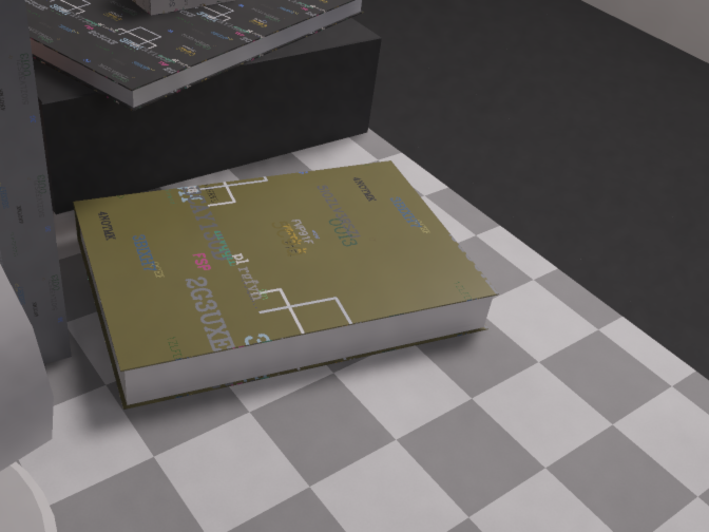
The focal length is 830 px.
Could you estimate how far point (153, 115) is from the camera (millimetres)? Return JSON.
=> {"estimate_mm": 498}
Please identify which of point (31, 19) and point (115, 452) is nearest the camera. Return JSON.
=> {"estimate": "point (115, 452)"}
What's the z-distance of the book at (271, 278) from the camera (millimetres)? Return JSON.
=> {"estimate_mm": 435}
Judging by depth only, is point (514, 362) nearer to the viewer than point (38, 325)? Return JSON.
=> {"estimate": false}
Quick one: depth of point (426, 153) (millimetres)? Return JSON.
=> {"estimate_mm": 1976}
